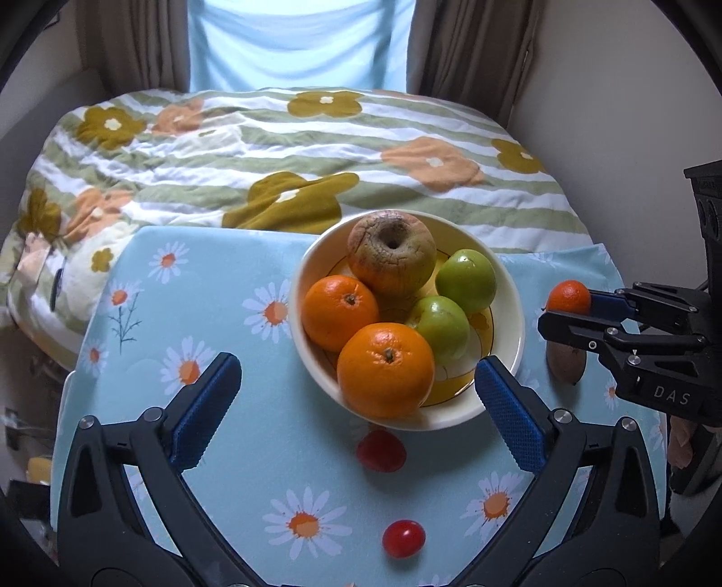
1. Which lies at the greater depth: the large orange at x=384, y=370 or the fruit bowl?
the fruit bowl
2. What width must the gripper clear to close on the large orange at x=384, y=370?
6cm
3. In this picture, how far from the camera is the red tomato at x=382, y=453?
16cm
